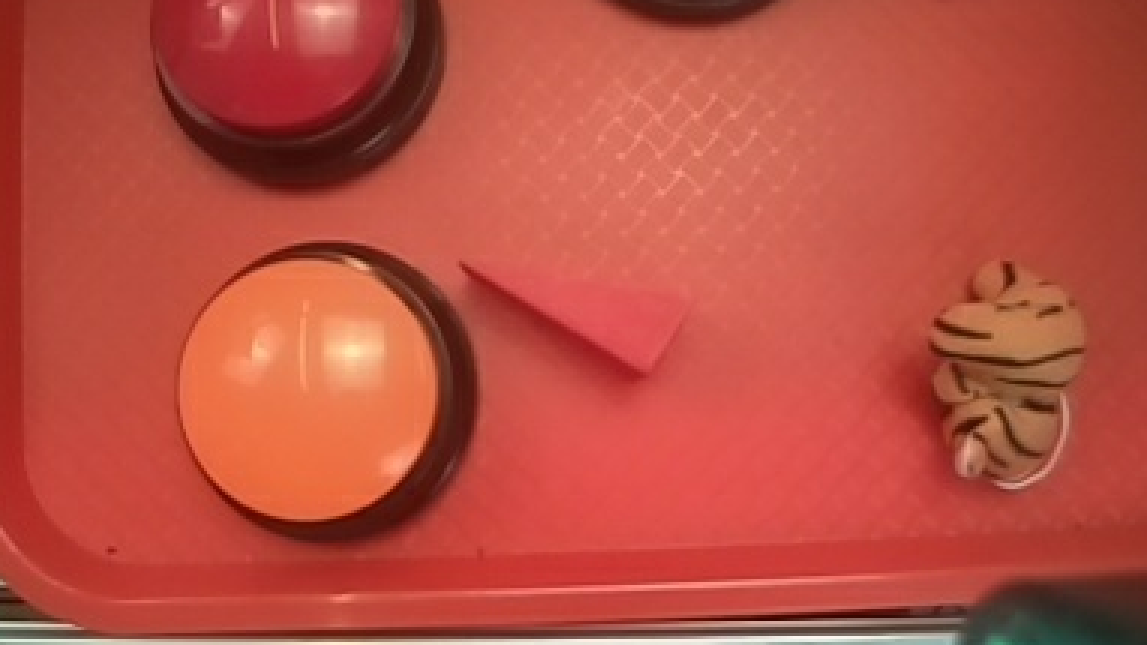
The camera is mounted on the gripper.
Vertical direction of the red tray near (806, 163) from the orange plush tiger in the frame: up
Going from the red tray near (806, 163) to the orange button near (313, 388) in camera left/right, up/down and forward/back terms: 5.6 inches to the left, 2.7 inches down and 1.5 inches back.
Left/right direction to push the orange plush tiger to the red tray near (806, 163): left.
